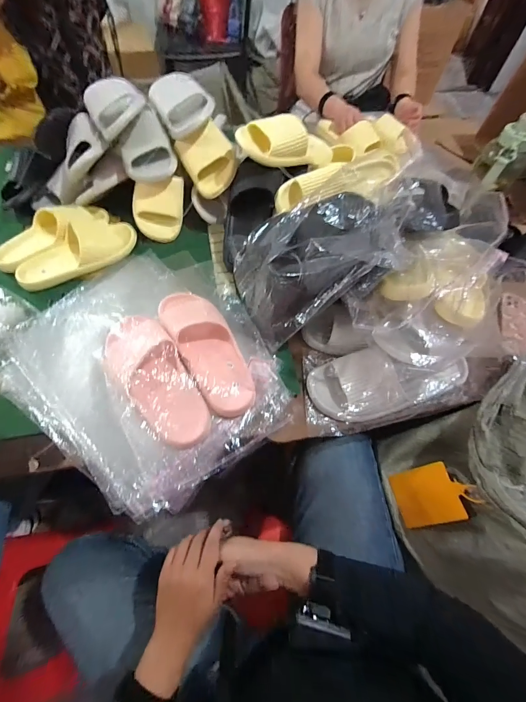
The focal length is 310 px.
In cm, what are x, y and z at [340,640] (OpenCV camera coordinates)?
(8.9, 33.2, 35.7)

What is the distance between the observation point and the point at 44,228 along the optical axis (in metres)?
0.683

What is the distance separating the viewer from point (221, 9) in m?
1.623

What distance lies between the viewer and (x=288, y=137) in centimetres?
58.0

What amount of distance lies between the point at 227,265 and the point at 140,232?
0.219 m

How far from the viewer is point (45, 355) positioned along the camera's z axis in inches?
20.92

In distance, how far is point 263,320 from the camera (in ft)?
1.782

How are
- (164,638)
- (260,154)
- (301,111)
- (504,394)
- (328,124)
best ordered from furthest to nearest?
1. (301,111)
2. (328,124)
3. (260,154)
4. (504,394)
5. (164,638)

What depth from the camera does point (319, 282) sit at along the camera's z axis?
0.487 m

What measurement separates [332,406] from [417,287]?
24.0 centimetres

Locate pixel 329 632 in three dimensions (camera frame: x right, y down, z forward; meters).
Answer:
(0.077, 0.327, 0.363)

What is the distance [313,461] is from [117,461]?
1.097 ft

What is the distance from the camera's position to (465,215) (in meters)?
0.754

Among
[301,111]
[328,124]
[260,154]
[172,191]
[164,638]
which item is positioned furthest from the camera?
[301,111]

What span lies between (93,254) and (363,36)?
104.4 cm

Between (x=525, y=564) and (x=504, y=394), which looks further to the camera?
(x=504, y=394)

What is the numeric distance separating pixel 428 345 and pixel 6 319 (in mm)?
719

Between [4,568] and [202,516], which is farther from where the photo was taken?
[202,516]

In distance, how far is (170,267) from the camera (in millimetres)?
647

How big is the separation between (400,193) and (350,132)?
53.6 cm

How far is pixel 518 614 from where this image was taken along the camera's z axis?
0.428 metres

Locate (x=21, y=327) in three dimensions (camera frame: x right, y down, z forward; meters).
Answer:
(-0.424, -0.042, 0.546)
